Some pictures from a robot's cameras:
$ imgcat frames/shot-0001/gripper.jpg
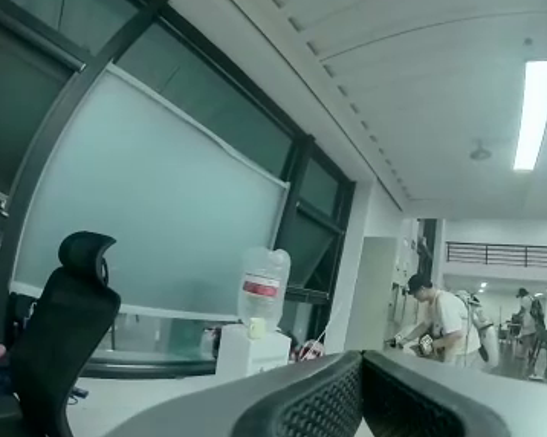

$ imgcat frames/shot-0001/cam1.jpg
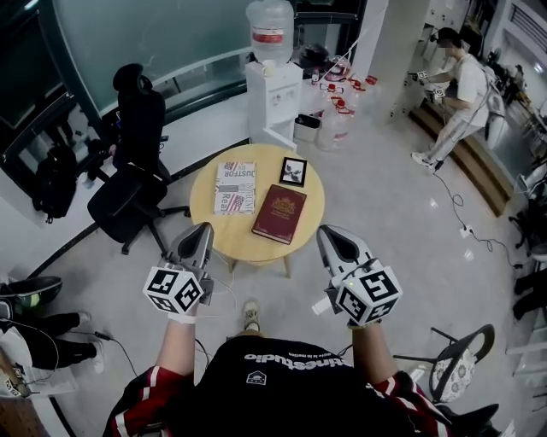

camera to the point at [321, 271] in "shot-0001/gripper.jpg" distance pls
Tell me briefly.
Roughly 2.61 m from the viewpoint.
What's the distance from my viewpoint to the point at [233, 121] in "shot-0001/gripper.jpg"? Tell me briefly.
About 1.91 m from the camera.
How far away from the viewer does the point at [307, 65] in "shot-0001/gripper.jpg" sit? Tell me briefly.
Looks like 1.73 m.
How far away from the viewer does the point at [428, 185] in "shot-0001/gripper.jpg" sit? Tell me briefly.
It's roughly 2.75 m from the lens.
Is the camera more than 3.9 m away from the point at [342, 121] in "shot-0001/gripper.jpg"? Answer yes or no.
no
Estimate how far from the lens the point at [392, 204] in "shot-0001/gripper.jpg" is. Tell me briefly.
I'd say 3.10 m.
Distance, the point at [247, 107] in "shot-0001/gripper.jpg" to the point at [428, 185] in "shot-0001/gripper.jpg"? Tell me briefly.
They're about 2.53 m apart.
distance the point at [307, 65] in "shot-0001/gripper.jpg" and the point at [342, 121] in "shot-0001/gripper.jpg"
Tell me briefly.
The distance is about 0.64 m.
